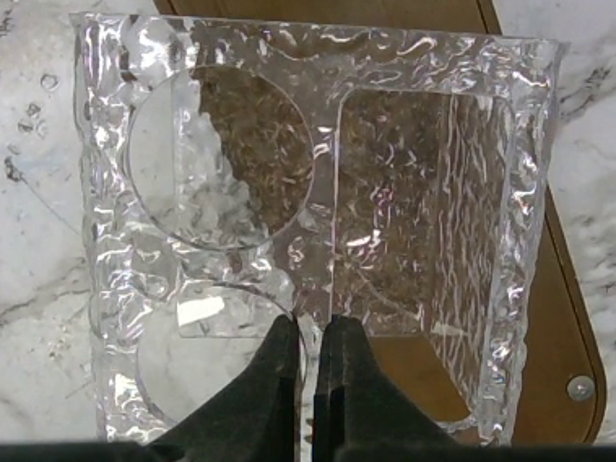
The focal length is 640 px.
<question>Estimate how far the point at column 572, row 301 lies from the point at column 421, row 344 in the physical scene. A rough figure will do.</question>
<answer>About 6 centimeters.</answer>
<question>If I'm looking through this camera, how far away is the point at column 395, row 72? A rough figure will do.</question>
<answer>About 13 centimeters.</answer>
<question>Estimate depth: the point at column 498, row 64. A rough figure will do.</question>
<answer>About 13 centimeters.</answer>
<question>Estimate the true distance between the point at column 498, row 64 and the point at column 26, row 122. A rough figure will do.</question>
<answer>About 17 centimeters.</answer>
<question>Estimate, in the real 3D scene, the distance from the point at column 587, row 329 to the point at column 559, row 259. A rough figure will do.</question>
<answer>About 3 centimeters.</answer>
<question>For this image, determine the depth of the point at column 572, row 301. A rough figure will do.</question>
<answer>About 24 centimeters.</answer>
